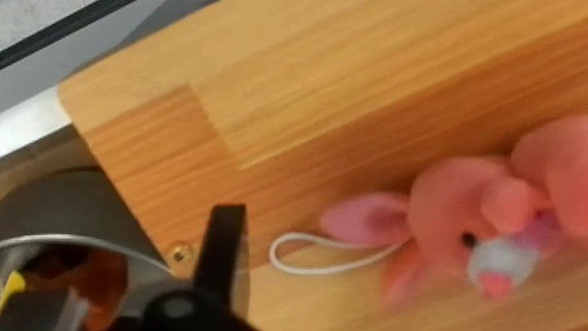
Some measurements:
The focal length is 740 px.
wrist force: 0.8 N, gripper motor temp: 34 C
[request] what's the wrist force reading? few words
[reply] 0.8 N
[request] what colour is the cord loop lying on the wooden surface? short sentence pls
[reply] The cord loop is white.
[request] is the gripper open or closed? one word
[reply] Unclear
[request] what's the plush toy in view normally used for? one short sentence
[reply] It's normally used for playing with or cuddling.
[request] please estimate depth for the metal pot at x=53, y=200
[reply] 11.5 inches
